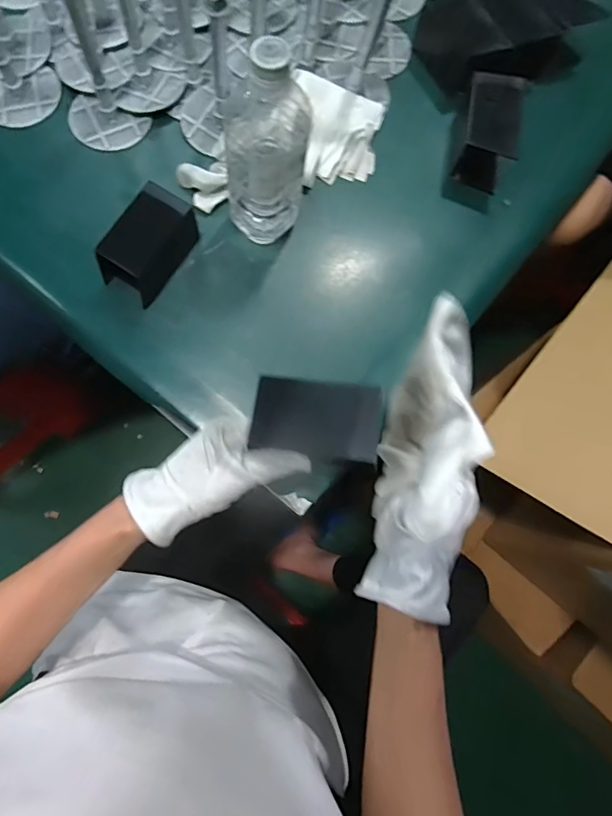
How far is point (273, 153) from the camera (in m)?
0.387
